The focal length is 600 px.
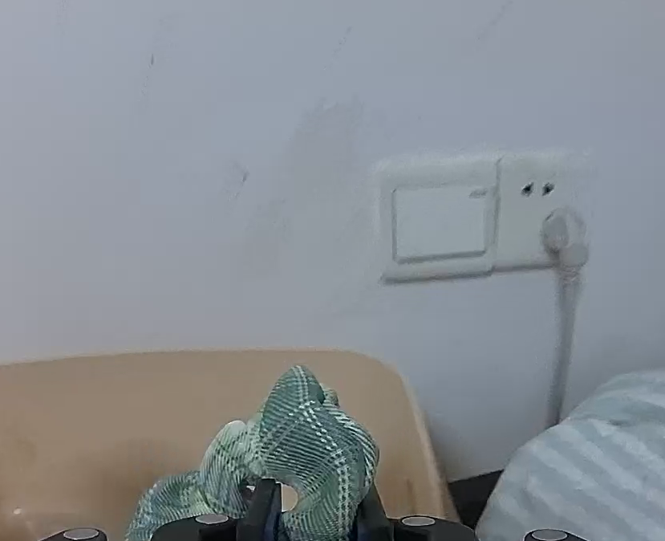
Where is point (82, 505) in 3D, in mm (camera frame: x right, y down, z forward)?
(-167, 151, 350)

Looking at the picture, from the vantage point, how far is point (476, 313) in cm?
46.6

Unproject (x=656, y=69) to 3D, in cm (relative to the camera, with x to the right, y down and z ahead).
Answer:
(25.1, -16.6, 40.3)

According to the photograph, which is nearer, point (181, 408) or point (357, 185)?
point (181, 408)

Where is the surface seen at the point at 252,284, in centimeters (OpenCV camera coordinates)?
(-5.7, 1.0, 42.5)

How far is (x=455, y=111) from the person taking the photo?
1.304 feet

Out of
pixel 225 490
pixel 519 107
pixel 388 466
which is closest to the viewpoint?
pixel 225 490

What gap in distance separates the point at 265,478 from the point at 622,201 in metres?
0.425

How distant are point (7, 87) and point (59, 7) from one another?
61mm

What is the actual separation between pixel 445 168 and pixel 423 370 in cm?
16.7

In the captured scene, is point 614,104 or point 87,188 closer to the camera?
point 87,188

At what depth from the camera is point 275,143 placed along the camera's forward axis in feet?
1.270

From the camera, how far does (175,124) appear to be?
14.56 inches

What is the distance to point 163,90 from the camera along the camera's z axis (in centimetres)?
36.0

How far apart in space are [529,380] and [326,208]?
0.241 meters

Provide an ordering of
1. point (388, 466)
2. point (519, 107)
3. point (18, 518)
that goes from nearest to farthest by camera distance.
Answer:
1. point (388, 466)
2. point (18, 518)
3. point (519, 107)

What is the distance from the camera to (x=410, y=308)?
0.455 m

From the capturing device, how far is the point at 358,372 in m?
0.298

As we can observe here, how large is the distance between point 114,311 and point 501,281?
0.963 feet

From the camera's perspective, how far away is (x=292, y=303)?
17.21 inches

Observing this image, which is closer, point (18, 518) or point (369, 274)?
point (18, 518)

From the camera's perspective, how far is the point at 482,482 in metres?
0.434

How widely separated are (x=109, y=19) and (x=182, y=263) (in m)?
0.175
